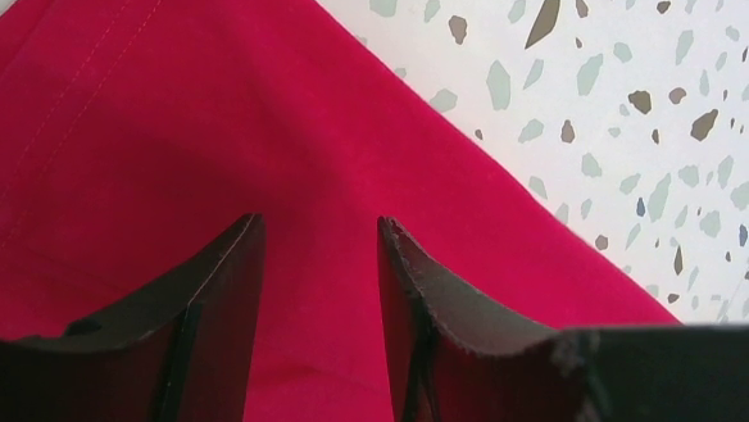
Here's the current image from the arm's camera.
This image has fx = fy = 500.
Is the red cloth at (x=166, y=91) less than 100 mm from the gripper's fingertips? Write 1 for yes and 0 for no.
1
